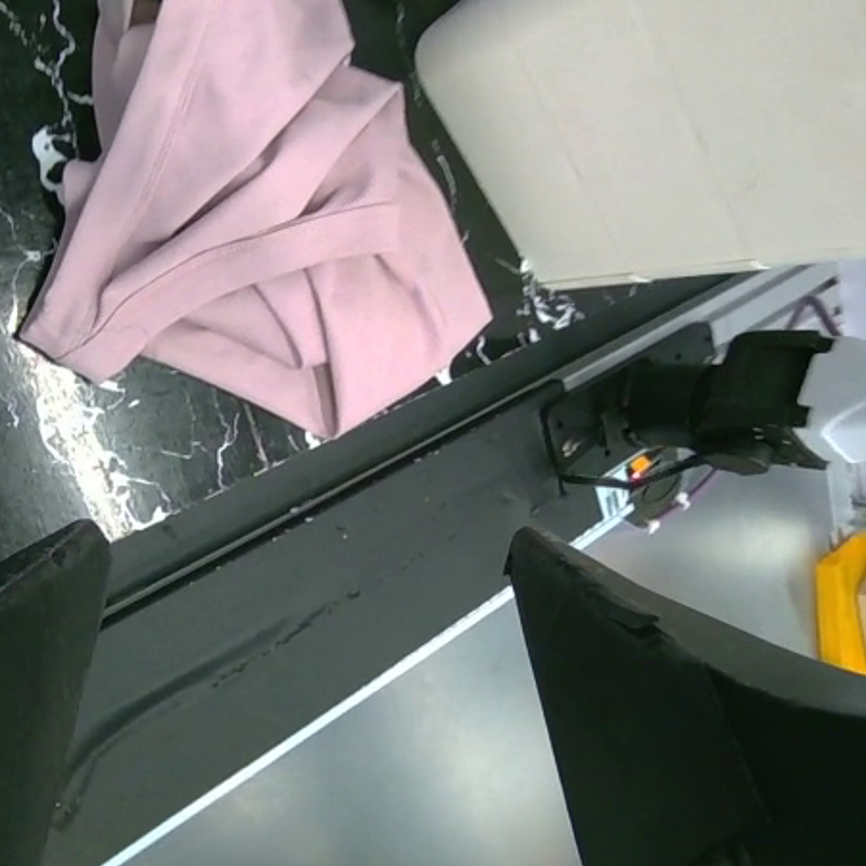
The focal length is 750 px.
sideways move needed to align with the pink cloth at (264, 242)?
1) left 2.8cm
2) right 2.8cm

1

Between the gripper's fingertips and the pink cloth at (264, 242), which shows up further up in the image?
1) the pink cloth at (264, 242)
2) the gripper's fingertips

1

